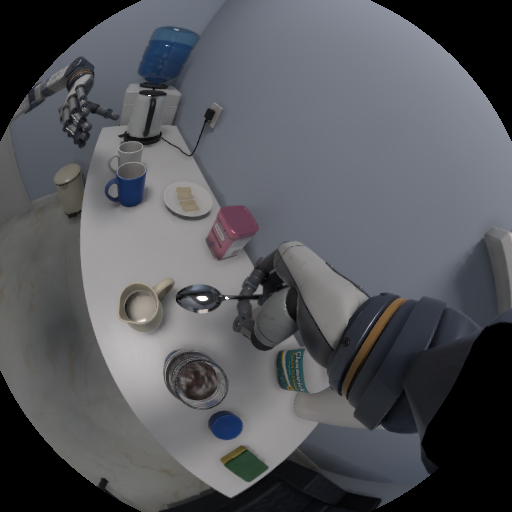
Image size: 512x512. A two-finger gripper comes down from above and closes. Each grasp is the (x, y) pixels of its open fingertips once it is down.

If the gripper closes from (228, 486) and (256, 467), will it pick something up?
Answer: No

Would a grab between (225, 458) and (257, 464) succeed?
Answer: No

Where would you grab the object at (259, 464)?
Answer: [[228, 472], [257, 452]]

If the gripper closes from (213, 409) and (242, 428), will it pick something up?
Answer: Yes

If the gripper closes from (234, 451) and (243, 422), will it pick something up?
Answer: No

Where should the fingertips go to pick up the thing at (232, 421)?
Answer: [[208, 434], [239, 412]]

